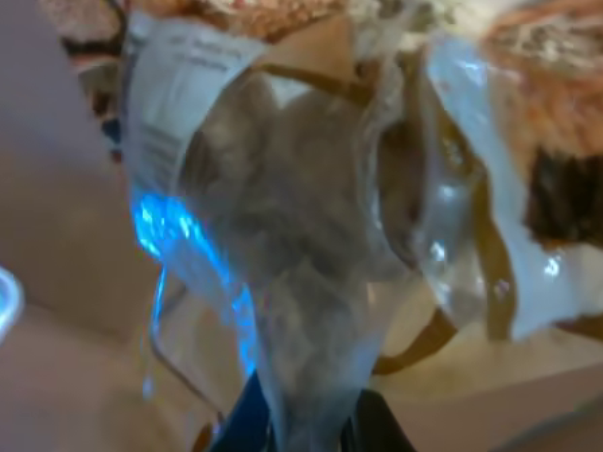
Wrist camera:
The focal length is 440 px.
The nearer to the camera, of the surface at [356, 402] and the surface at [57, 389], is the surface at [356, 402].
The nearer to the camera, of the surface at [108, 186] and the surface at [107, 310], is the surface at [108, 186].
From the lens, the surface at [66, 440] is about 31.3 centimetres away.
The distance from the camera to the surface at [97, 228] is 31.9 centimetres.
